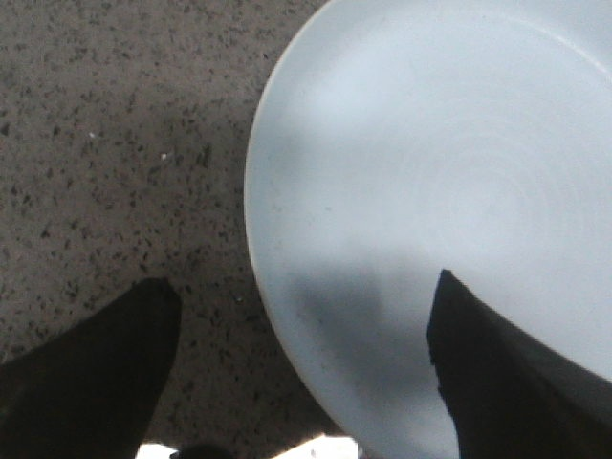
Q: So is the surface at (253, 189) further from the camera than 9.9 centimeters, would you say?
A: Yes.
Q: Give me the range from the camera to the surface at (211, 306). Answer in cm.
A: 15.5 centimeters.
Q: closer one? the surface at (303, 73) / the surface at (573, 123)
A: The surface at (303, 73).
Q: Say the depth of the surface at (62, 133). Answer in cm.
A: 16.0 centimeters.
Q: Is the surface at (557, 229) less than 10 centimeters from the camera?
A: No.
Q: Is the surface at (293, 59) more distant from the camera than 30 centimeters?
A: No.
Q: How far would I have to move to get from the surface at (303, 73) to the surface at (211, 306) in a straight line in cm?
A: 8.4 centimeters.
